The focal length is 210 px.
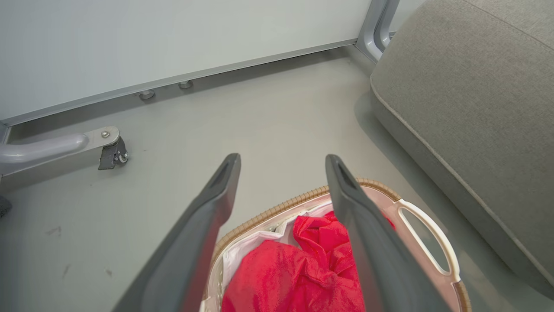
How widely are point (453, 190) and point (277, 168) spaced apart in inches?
13.97

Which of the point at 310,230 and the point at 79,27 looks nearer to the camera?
the point at 310,230

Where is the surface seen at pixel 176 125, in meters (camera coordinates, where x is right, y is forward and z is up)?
(-0.251, 0.523, 0.058)

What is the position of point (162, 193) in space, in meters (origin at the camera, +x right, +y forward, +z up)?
(-0.234, 0.427, -0.093)

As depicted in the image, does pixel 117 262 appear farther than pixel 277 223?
Yes

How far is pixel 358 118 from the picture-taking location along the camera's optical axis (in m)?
0.587

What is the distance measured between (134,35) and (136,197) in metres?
0.319

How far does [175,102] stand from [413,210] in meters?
0.576

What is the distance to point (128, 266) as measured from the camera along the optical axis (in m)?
0.353

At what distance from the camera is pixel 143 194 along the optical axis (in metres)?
0.422

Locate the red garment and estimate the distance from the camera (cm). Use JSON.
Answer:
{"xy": [298, 273], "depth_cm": 24.1}

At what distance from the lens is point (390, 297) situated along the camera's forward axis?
0.164 ft

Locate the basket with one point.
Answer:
[426,234]

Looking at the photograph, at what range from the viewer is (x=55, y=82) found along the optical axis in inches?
15.48

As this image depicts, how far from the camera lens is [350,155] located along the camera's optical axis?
0.518 metres

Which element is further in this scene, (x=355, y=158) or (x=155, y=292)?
(x=355, y=158)

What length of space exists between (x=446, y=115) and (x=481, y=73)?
0.263 ft

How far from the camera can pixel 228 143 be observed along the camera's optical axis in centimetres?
50.7

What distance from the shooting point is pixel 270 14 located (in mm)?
488
